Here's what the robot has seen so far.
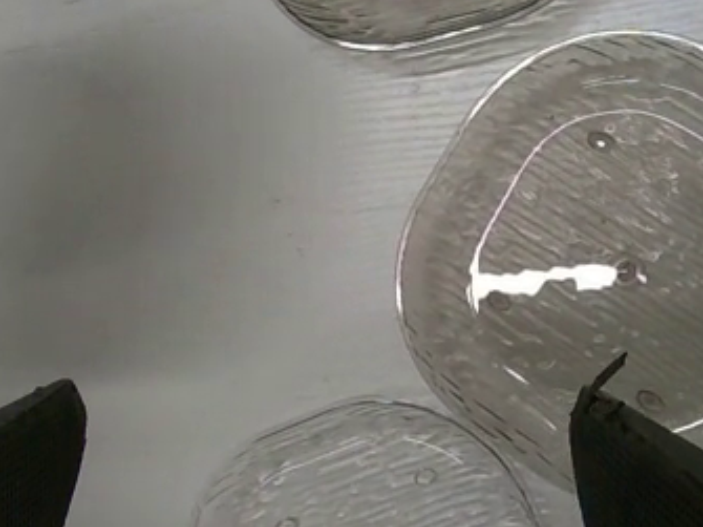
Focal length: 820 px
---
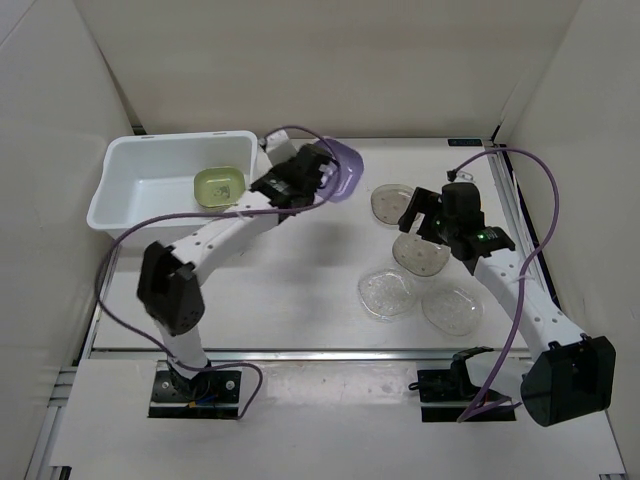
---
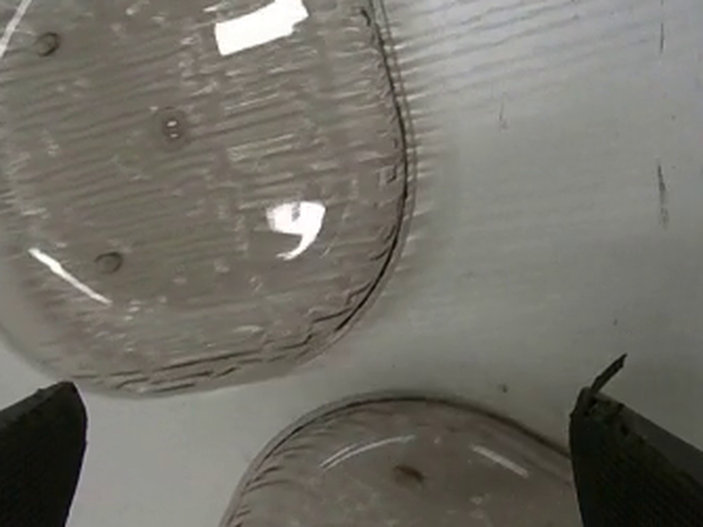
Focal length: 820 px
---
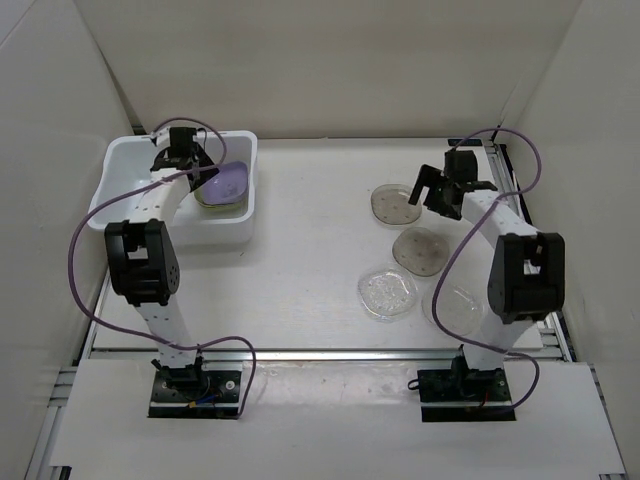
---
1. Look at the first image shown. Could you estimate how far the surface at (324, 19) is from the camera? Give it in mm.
Roughly 321 millimetres.
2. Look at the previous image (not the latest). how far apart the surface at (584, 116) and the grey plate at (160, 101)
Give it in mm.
Roughly 116 millimetres.
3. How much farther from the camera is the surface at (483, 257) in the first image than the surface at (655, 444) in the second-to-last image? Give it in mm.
187 millimetres.
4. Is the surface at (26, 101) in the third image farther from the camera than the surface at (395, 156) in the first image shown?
No.
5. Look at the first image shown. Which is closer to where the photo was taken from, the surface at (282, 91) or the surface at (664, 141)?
The surface at (664, 141).
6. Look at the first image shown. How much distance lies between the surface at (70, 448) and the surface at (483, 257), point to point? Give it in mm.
Roughly 187 millimetres.
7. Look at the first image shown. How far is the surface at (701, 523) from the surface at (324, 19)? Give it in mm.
Roughly 266 millimetres.
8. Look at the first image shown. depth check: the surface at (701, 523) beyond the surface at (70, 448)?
No.
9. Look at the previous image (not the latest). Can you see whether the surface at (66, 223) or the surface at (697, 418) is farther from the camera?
The surface at (66, 223).
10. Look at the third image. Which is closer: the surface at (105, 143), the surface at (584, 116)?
The surface at (584, 116).
